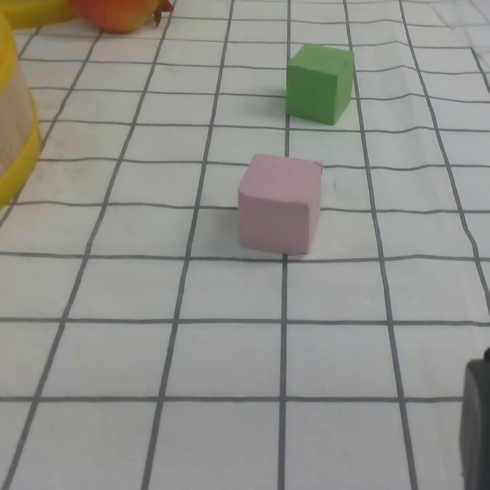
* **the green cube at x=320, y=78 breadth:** 43 mm.
